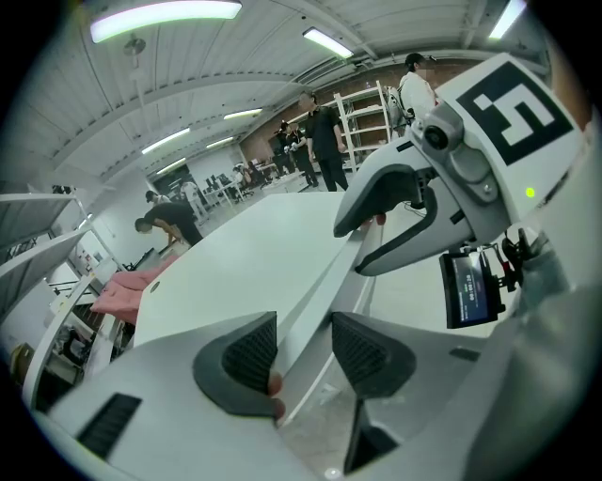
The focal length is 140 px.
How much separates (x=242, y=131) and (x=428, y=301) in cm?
742.3

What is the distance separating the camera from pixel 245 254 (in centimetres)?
36.1

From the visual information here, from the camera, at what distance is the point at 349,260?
122 mm

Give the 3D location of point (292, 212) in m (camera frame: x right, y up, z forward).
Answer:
(-0.036, 0.097, 0.480)

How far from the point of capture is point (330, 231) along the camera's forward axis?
1.062 ft

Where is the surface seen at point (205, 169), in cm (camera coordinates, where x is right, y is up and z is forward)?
(-413.8, 305.3, 498.6)

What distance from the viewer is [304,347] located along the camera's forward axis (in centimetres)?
8.5

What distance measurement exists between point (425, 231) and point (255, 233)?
17.06 inches

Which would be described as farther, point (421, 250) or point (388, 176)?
point (388, 176)

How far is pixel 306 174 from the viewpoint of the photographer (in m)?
3.352

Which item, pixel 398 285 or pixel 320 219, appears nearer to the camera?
pixel 320 219

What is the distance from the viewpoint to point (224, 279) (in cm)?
30.4

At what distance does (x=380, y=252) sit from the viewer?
0.346 ft

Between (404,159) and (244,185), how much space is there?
567.8 centimetres

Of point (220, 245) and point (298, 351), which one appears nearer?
point (298, 351)

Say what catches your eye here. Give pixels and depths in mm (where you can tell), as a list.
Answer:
- pink cloth (121,292)
- backrest (324,283): 115 mm

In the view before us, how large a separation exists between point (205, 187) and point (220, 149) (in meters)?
1.816

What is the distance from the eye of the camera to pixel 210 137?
438.9 centimetres
